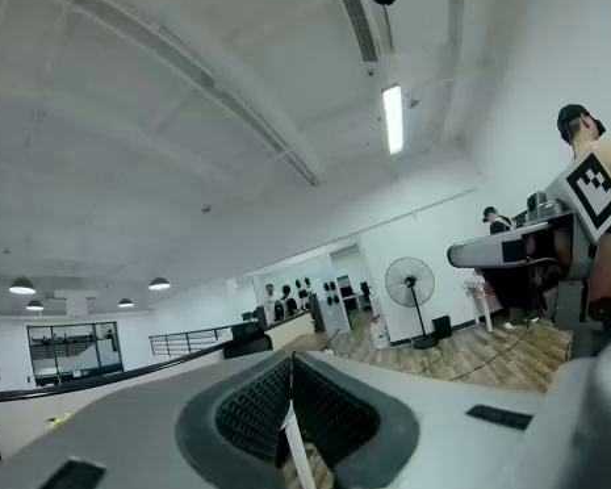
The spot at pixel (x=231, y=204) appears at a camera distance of 4.20 m.
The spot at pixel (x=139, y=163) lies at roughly 2.27 m from the camera.
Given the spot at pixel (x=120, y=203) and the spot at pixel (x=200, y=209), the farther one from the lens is the spot at pixel (x=200, y=209).
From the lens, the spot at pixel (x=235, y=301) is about 5.00 m away.
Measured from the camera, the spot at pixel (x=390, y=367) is 2.41 m away.
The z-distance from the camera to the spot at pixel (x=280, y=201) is 4.28 m.
